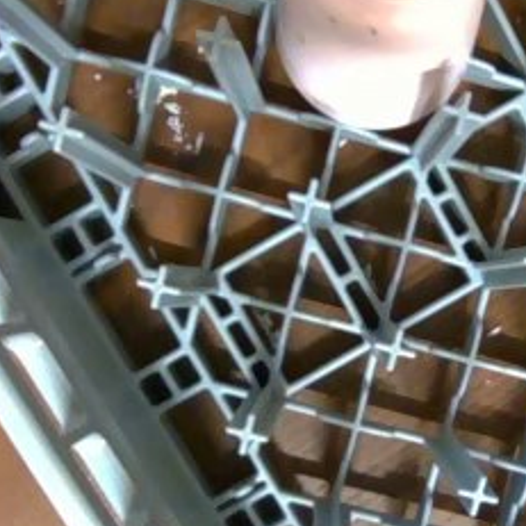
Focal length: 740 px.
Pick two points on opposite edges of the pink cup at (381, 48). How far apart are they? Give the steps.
True span ~ 6.5 cm
Endpoints: (278, 48), (472, 48)
Span in the image = 472 - 278 = 194 px
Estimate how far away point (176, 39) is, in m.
0.29
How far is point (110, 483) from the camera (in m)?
0.25
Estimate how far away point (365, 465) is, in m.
0.32
